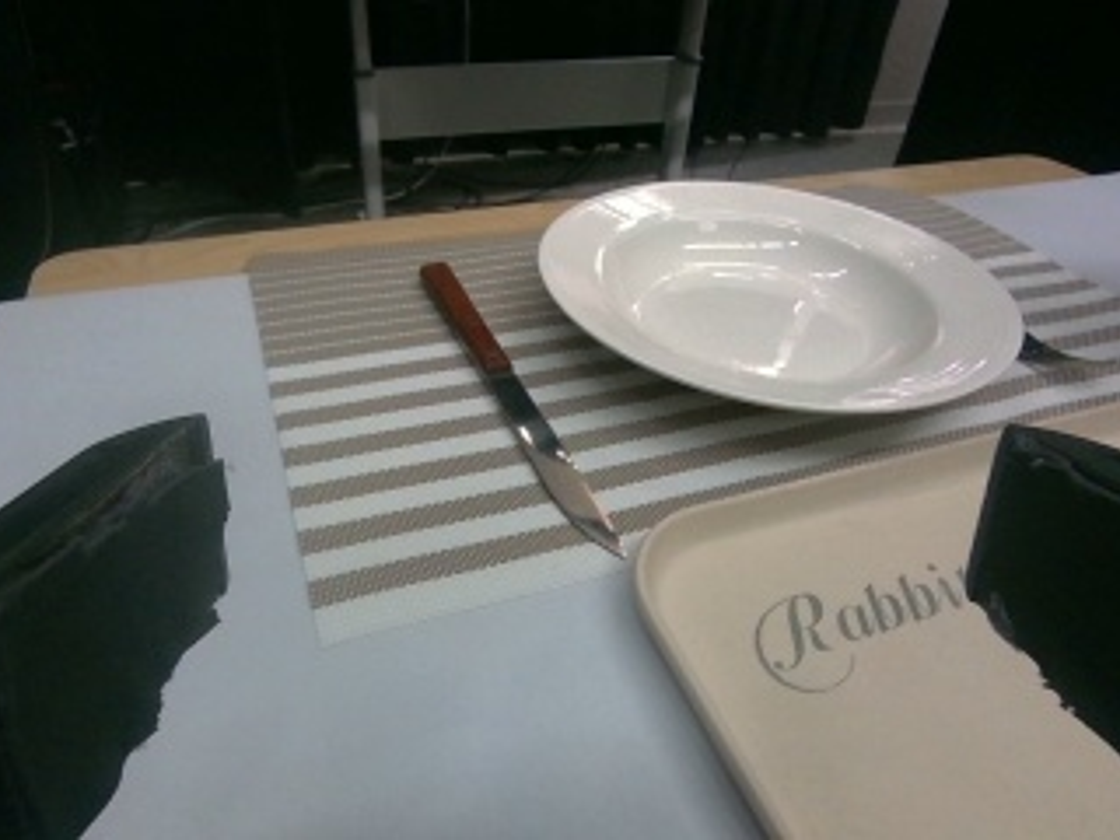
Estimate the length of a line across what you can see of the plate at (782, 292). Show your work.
Real span: about 20.8 cm
Edges: (541, 238), (1013, 356)
Span in the image = sqrt((1013 - 541)^2 + (356 - 238)^2) = 487 px
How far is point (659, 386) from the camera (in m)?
0.333
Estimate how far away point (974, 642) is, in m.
0.232
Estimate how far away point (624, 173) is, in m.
2.235
